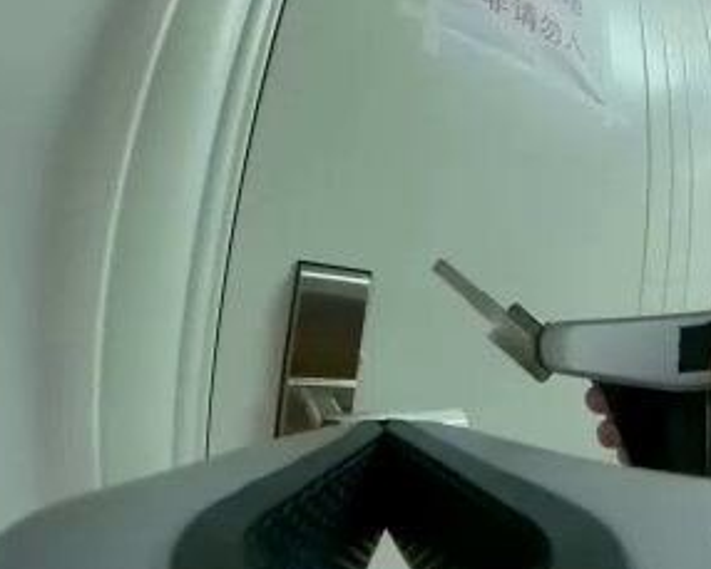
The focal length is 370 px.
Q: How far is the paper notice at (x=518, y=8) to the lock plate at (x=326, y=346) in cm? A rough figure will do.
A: 48 centimetres
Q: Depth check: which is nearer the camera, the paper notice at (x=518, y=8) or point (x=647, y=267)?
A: the paper notice at (x=518, y=8)
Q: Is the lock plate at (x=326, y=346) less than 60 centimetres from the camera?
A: yes
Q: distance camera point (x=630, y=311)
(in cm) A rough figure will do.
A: 50 centimetres
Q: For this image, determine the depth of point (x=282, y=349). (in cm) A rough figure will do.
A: 34 centimetres
